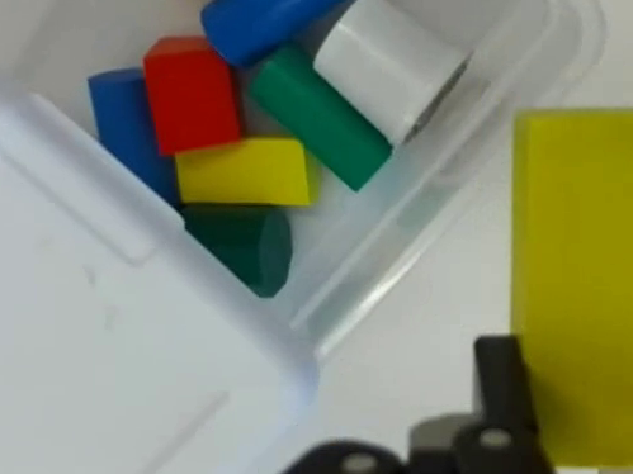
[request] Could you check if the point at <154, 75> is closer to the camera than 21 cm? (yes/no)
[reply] no
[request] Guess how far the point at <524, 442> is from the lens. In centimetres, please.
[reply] Looks like 12.3 cm.
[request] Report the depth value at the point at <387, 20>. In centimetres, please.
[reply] 36.8 cm, roughly.
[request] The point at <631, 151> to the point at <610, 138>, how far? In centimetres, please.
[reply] Just about 0.4 cm.
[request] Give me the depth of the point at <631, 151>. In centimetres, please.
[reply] Roughly 14.5 cm from the viewpoint.
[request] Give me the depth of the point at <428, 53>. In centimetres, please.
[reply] Looks like 36.9 cm.
